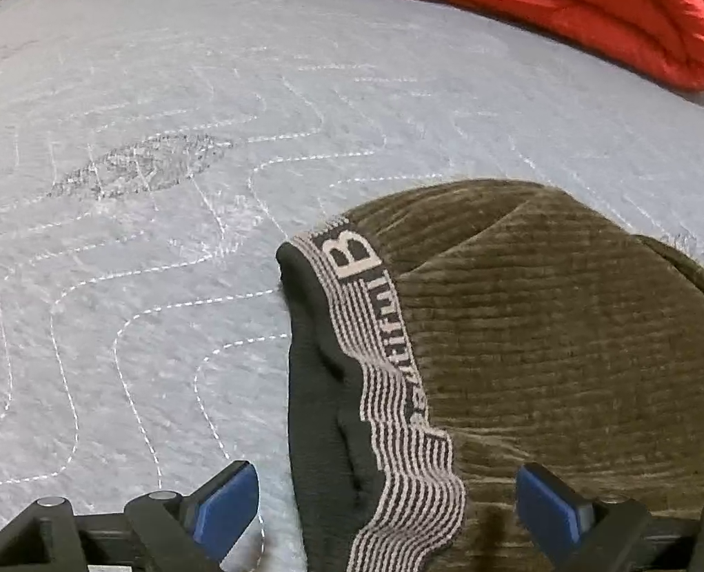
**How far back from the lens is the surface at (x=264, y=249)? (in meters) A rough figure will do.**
0.31

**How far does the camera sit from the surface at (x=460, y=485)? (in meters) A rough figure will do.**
0.19

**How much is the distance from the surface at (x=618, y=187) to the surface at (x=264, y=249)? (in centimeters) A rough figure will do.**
31

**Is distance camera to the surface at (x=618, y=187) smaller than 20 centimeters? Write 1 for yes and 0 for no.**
0

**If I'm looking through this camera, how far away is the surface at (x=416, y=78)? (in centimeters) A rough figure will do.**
48

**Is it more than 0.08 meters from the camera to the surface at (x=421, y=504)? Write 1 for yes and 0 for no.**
1

